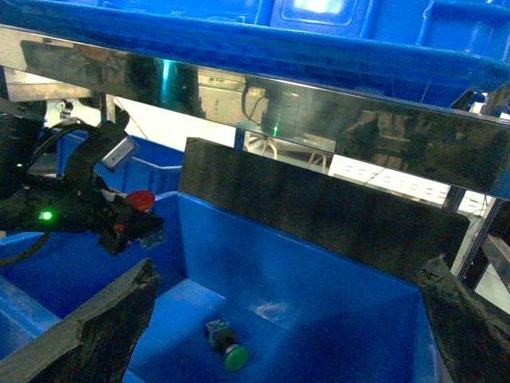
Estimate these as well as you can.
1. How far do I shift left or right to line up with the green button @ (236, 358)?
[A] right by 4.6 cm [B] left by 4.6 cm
[B] left by 4.6 cm
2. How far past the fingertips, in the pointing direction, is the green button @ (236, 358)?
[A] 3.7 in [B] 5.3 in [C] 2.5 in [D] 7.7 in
[D] 7.7 in
